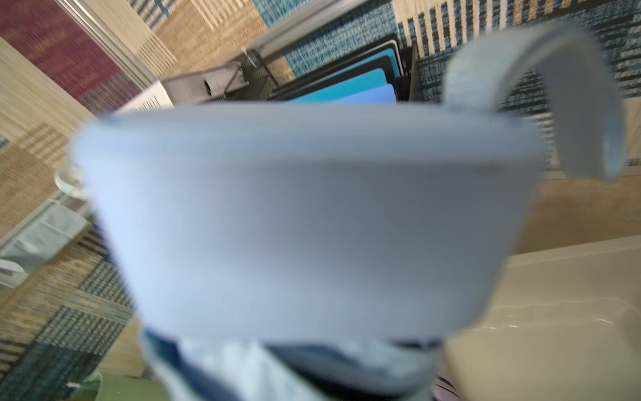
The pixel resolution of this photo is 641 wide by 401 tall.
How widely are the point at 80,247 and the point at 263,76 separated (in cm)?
56.7

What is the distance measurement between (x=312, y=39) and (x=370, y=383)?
0.485 metres

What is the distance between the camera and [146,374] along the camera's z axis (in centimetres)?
60.8

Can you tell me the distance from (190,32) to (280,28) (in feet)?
0.771

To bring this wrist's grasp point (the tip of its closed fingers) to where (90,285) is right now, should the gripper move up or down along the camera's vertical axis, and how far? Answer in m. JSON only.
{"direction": "down", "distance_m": 0.145}

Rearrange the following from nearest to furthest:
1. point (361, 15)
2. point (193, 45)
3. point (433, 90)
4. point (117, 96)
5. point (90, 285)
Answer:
point (361, 15), point (433, 90), point (193, 45), point (90, 285), point (117, 96)

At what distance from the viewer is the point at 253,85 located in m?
0.449

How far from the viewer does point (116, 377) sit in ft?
1.473

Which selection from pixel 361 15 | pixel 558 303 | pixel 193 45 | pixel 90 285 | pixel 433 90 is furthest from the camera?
pixel 90 285

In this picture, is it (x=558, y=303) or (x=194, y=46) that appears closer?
(x=558, y=303)

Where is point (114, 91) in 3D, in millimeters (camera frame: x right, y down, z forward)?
(-524, -260, 582)

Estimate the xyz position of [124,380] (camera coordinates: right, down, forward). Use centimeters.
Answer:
(-39.0, 34.3, 45.5)

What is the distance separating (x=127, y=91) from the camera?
602 mm

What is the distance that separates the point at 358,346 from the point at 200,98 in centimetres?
43.1

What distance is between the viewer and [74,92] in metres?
0.523

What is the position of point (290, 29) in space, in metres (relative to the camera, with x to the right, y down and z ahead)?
(-0.045, -0.273, 0.390)

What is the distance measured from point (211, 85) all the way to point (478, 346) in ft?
1.857

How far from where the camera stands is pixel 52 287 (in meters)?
0.494

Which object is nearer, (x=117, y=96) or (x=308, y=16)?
(x=308, y=16)

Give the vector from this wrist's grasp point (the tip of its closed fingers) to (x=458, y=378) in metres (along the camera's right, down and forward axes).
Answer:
(0.195, 0.179, 0.213)

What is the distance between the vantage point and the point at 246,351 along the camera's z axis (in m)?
0.045

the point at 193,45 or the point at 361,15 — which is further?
the point at 193,45

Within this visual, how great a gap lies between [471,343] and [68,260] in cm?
81.6

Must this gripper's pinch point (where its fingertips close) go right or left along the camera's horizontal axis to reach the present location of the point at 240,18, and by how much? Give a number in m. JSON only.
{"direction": "left", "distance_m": 0.144}

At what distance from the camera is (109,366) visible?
1.854 feet

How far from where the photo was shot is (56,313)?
0.498 m

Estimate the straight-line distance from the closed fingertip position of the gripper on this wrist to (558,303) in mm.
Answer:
400
